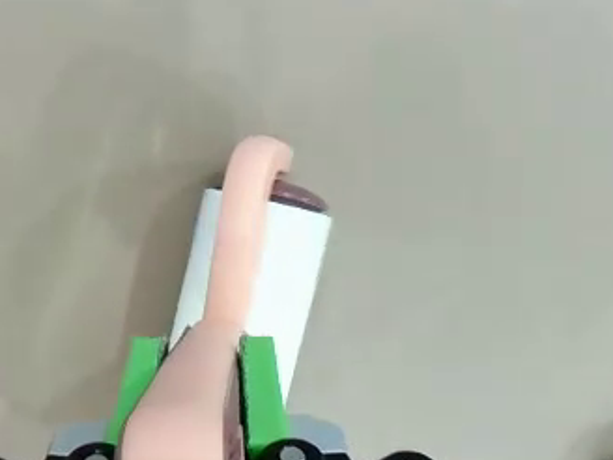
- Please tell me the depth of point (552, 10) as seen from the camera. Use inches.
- 13.3 in
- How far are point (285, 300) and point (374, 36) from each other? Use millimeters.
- 114 mm
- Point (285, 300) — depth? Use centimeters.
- 23.8 cm
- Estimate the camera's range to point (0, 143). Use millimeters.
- 198 mm
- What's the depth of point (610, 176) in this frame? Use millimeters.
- 403 mm
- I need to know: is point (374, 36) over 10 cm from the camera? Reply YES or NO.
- YES
